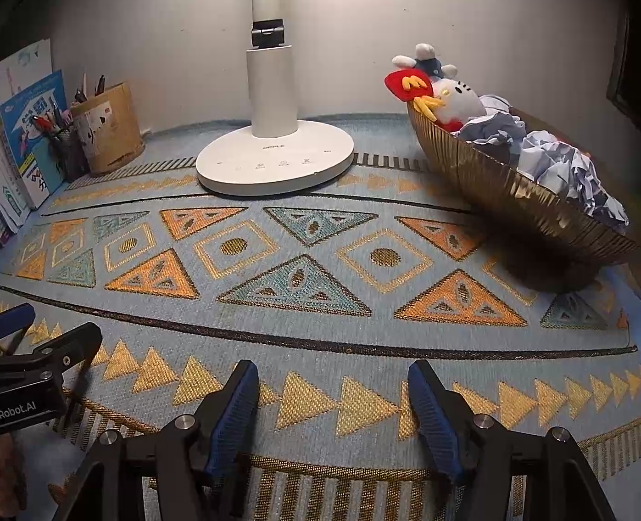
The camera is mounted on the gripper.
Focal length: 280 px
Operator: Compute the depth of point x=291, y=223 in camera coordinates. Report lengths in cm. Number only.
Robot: 20.3
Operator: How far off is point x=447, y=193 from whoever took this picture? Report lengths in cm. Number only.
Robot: 23.3
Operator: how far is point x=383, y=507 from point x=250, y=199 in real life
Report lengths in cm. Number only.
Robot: 22.6
